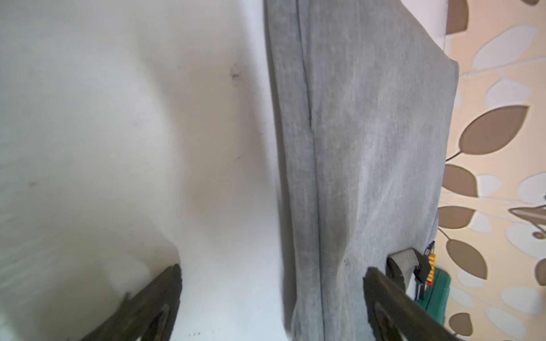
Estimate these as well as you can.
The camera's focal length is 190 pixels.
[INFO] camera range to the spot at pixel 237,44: 0.096 metres.
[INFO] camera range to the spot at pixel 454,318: 0.607 metres.
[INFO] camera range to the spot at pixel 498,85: 0.359 metres.
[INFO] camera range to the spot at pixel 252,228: 0.122 metres.
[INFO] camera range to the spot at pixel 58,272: 0.068 metres.
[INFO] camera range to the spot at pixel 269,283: 0.140 metres.
